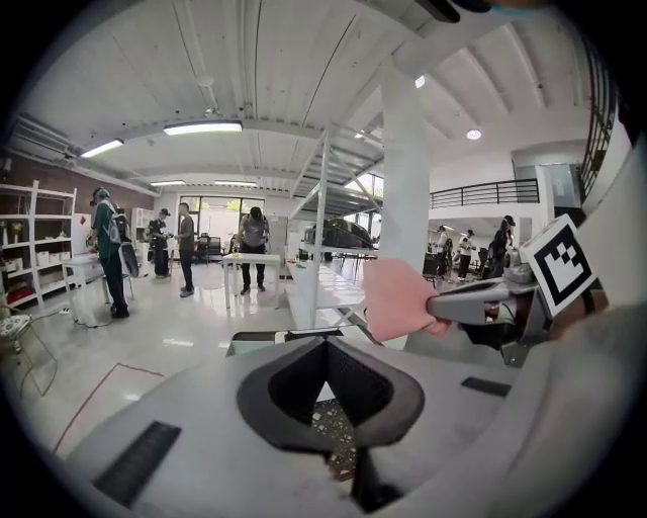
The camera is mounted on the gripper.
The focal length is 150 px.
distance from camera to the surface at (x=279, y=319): 189.1 centimetres.
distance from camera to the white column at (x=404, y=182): 82.5 centimetres.
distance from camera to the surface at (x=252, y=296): 245.8 centimetres.
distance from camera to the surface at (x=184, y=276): 208.1 centimetres.
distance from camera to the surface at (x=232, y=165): 313.7 centimetres.
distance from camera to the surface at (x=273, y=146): 251.3 centimetres.
